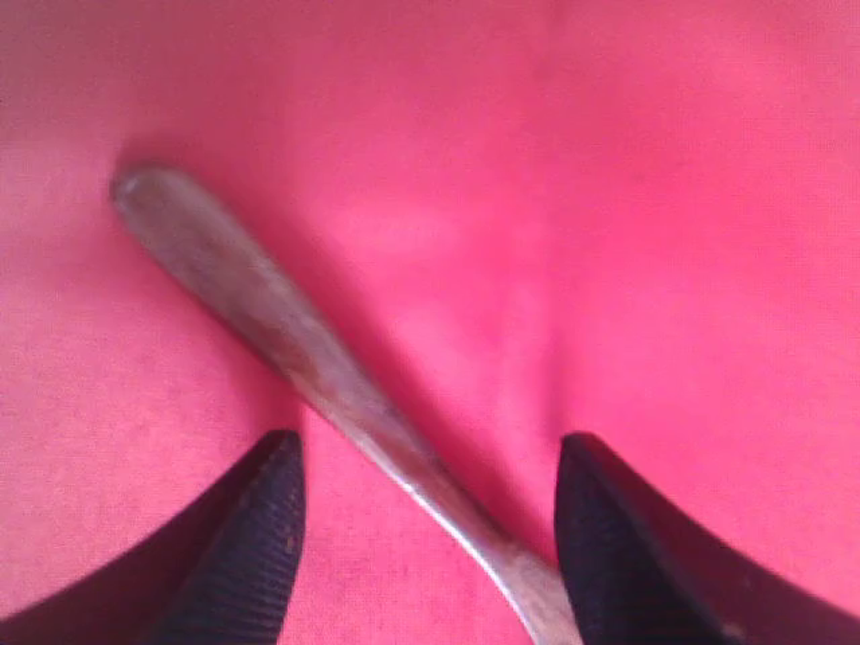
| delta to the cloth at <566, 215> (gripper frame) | 2.7 cm right, 4.2 cm up, 3.0 cm forward. |
